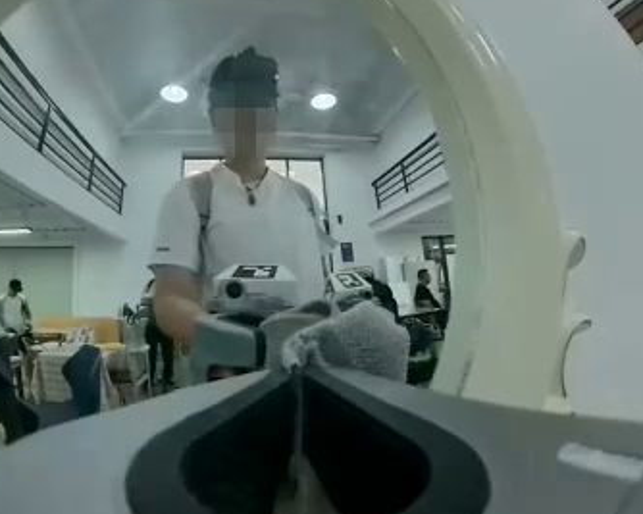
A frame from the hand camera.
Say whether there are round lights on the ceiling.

Yes, there are round lights on the ceiling.

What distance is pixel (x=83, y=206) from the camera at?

3.7 meters.

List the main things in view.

person, grey cloth, gripper jaws, handheld devices, tables, chairs, railings, ceiling lights

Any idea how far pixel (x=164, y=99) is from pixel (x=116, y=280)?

3.7 meters.

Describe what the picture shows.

A person in a white T-shirt stands in a bright, high-ceilinged room holding devices, with a grey cloth by the gripper and tables and other people in the background.

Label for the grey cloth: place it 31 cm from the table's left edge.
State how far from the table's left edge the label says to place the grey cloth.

31 cm

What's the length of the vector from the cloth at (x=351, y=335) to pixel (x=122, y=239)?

6.4 meters.

